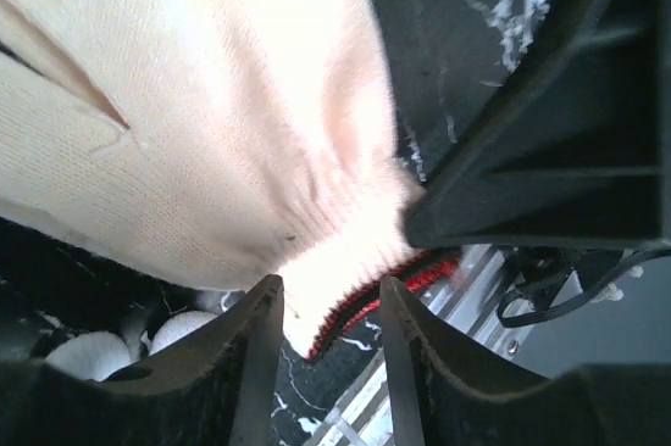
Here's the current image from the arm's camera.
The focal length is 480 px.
Question: Forward gap along the gripper's axis between gripper tips and the cream glove in metres?
Answer: 0.035

Question: From the wrist camera view, is the cream glove on the gripper's left side? (yes/no)
Answer: yes

